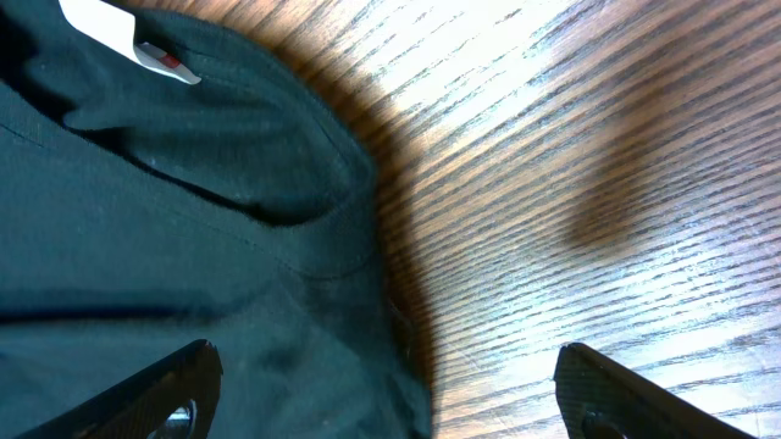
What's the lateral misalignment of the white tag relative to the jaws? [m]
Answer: 0.097 meters to the left.
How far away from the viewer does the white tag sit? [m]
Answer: Around 0.132 meters.
